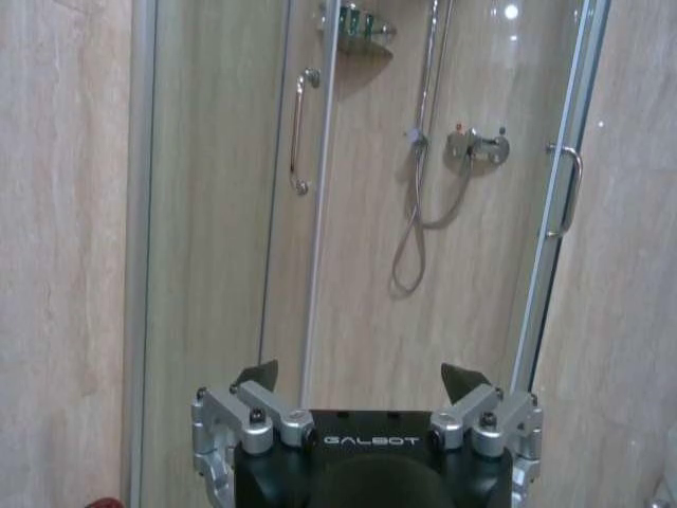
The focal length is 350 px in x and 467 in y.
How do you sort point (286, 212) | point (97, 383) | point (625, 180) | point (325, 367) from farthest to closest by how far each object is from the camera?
point (325, 367) → point (625, 180) → point (97, 383) → point (286, 212)

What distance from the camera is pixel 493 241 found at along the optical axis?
1.22m

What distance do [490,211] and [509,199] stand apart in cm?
6.7

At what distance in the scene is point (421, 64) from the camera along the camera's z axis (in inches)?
50.55

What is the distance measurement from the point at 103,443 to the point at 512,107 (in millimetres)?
1385

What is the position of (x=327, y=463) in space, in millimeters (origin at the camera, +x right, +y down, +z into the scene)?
(-6, 59, 132)

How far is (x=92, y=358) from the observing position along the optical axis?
74.4cm

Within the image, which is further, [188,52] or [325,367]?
[325,367]

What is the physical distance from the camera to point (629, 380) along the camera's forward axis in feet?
3.51

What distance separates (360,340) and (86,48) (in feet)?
3.76

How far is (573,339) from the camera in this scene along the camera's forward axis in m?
1.13

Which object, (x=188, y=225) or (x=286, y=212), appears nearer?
(x=286, y=212)

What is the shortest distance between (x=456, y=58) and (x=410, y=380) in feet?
3.05

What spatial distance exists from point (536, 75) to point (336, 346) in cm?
107.4

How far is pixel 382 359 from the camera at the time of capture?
56.56 inches

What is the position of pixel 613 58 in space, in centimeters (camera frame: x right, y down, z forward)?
(80.7, -44.9, 102.7)

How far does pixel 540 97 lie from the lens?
3.683 ft

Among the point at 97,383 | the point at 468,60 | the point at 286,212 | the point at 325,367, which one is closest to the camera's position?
the point at 286,212

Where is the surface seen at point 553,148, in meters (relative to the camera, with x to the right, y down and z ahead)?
(0.471, -0.184, 0.767)

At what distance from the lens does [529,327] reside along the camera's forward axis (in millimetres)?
805

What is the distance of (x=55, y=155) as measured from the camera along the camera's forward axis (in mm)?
629

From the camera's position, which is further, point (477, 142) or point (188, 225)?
point (477, 142)

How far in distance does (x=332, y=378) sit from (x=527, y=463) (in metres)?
1.44
